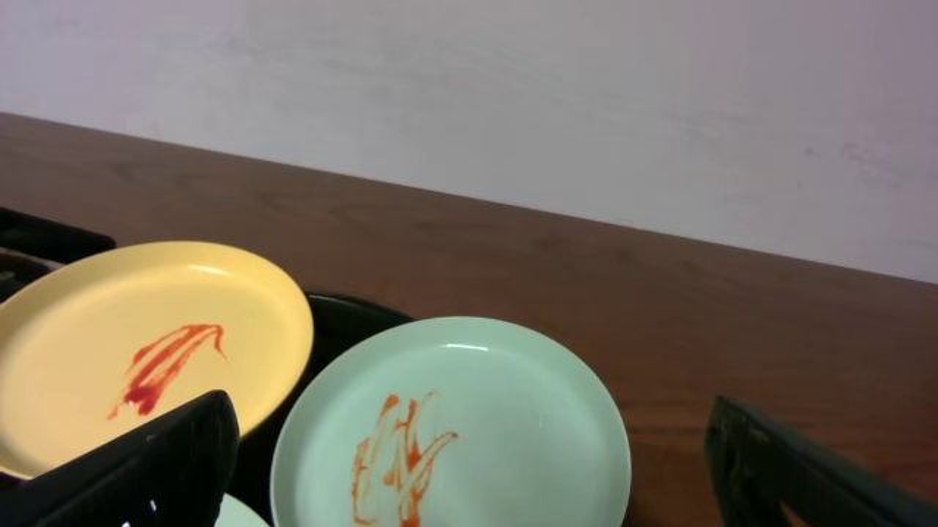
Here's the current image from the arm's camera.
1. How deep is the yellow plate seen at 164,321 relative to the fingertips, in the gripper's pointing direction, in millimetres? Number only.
203
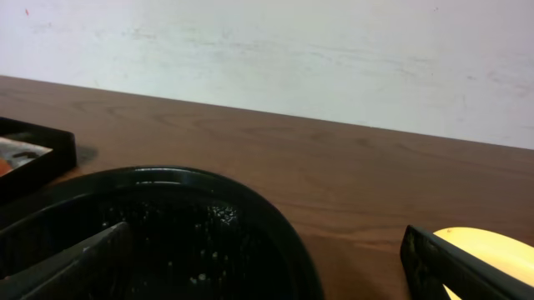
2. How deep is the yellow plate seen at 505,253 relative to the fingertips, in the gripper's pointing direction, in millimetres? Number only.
145
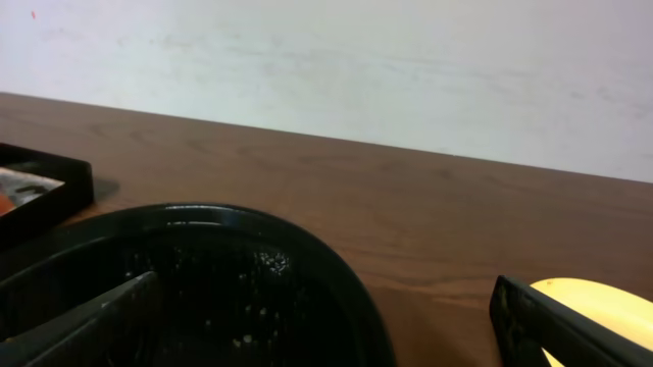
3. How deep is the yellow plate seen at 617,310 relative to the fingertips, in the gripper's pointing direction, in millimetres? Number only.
144
